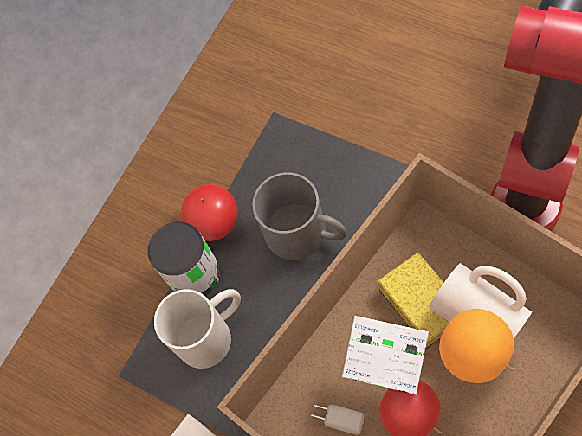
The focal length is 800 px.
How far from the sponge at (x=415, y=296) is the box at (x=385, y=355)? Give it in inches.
About 4.8 inches
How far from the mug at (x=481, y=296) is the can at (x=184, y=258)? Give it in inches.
About 14.4 inches
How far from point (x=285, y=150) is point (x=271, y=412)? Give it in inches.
About 14.9 inches
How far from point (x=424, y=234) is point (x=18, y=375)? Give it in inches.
About 23.3 inches
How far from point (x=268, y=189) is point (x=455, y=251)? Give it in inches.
About 10.4 inches
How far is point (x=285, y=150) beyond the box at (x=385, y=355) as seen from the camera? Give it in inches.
About 9.7 inches
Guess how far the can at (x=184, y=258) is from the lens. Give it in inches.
About 39.6 inches
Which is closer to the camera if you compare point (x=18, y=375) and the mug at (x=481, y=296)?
The mug at (x=481, y=296)
